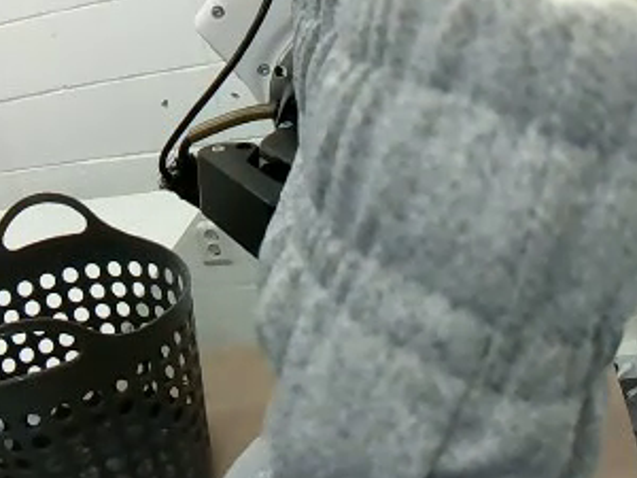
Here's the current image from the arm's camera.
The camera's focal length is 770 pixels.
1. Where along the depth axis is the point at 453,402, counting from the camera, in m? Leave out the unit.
0.070
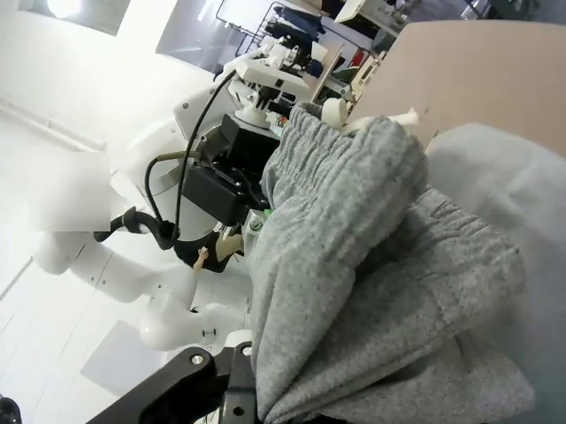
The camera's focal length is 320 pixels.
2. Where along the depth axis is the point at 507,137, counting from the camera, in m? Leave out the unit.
0.239
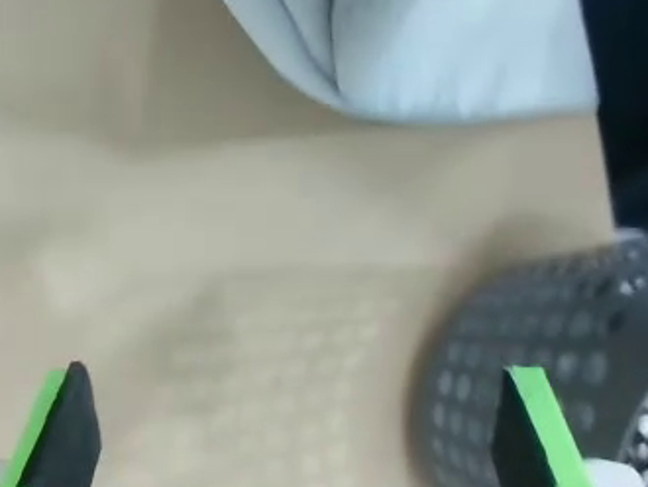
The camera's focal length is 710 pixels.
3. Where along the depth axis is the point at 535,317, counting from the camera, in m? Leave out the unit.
0.365
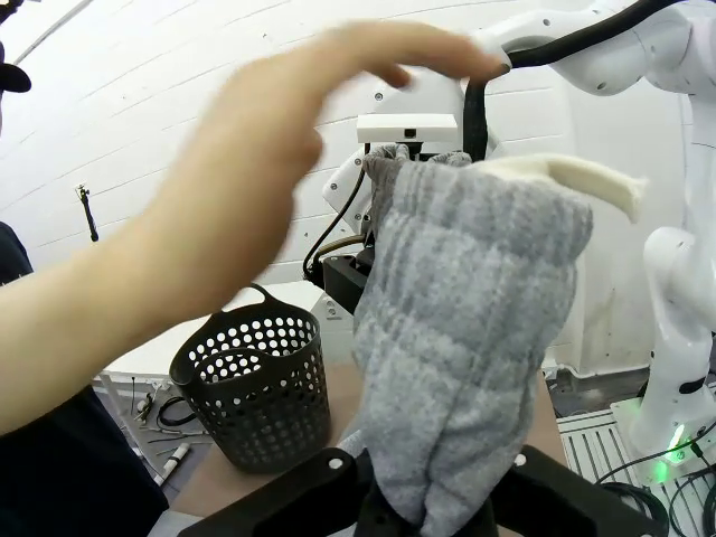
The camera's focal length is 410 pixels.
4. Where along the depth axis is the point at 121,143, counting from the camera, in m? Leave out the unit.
1.804
